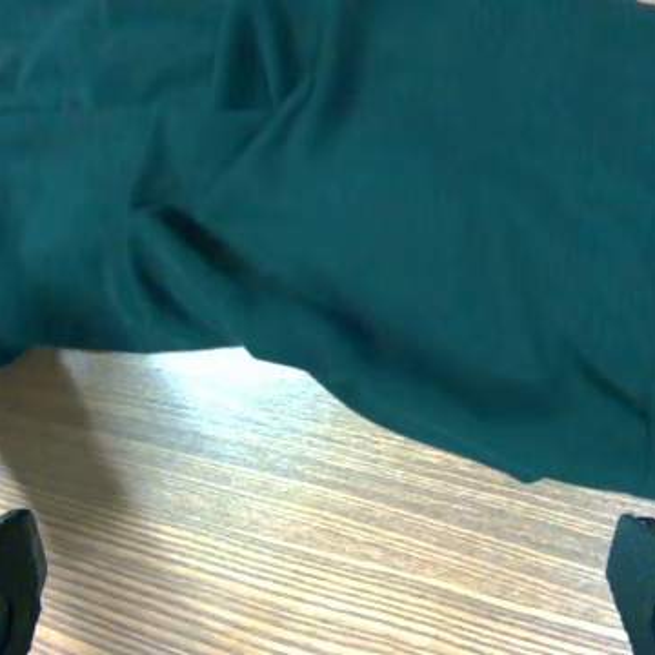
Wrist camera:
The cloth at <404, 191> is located 0.208 m from the end effector's fingertips.
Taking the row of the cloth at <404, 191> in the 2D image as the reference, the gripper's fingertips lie below it.
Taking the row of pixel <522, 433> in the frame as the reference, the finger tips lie below it.
